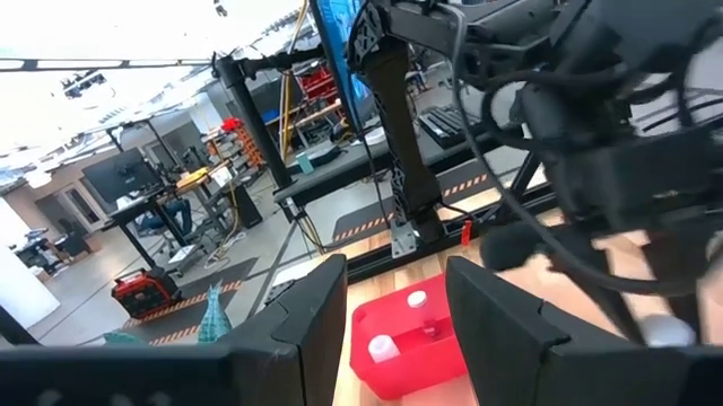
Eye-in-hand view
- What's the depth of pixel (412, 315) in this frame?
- 52.1 centimetres
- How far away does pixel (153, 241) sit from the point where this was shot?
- 422.8 centimetres
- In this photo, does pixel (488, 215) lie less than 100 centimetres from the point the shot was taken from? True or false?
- true
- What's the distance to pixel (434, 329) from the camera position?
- 50.5 centimetres
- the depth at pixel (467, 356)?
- 8.9 centimetres
